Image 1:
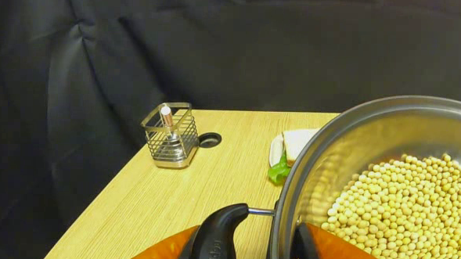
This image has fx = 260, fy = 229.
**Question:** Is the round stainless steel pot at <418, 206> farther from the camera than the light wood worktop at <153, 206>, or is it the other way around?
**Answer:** the light wood worktop

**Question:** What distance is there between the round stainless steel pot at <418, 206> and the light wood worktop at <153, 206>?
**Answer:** 13.7 inches

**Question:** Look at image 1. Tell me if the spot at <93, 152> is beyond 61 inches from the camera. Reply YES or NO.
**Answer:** NO

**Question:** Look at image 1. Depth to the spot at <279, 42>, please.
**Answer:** 21.5 inches

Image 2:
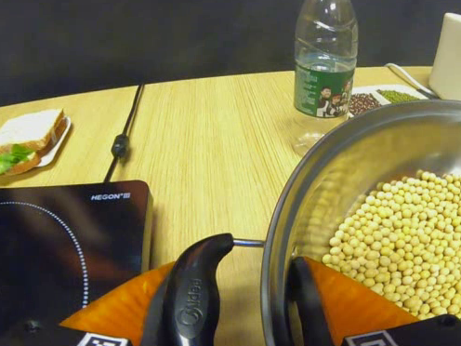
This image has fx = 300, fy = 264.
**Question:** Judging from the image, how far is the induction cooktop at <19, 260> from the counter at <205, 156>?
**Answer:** 9.3 inches

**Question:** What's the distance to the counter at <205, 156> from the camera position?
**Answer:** 13.3 inches

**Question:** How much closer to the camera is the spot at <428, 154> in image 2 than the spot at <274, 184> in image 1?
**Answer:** 7.1 inches

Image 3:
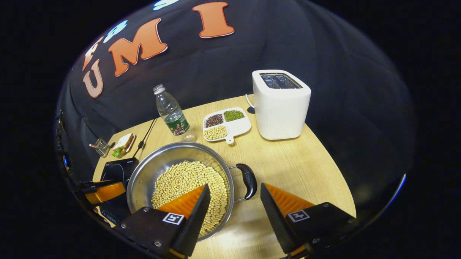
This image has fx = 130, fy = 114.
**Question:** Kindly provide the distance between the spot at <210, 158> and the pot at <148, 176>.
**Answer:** 7.5 inches

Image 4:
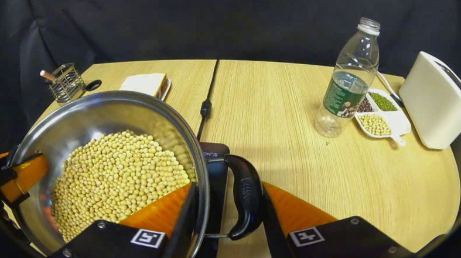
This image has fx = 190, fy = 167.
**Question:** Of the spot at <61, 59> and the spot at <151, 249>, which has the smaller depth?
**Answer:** the spot at <151, 249>

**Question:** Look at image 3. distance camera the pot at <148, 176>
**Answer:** 10.3 inches

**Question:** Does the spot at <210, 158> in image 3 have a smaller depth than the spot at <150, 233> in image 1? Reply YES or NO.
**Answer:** YES

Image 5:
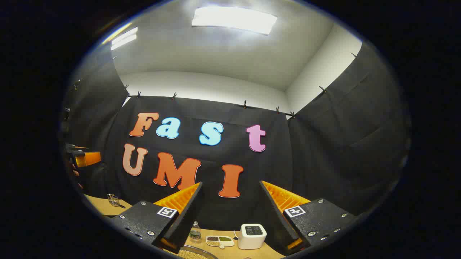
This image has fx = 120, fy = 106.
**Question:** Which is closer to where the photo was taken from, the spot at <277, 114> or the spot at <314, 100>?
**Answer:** the spot at <314, 100>

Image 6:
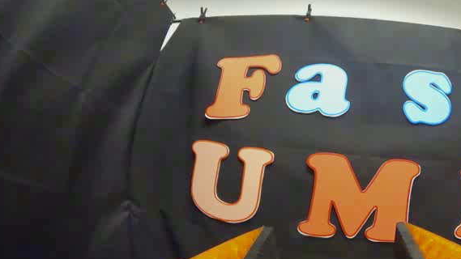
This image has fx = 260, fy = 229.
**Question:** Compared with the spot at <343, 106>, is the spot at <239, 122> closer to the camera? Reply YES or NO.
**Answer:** NO

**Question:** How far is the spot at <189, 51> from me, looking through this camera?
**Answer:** 46.7 inches

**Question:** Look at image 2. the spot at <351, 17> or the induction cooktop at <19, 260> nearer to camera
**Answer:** the induction cooktop at <19, 260>

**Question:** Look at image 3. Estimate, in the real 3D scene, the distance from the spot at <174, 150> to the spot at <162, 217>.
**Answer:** 10.3 inches

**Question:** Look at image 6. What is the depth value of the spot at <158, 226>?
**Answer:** 36.3 inches

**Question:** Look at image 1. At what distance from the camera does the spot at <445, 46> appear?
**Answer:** 16.1 inches

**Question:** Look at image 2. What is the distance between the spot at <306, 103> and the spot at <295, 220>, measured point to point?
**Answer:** 7.0 inches

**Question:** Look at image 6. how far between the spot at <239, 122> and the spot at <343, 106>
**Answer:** 14.8 inches

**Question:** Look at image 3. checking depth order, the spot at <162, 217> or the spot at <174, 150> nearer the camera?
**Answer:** the spot at <162, 217>

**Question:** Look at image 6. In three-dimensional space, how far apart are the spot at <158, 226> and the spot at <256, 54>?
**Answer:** 35.0 inches

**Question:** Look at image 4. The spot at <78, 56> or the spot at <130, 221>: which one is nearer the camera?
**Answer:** the spot at <130, 221>

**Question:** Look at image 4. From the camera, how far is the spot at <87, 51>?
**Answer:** 23.6 inches

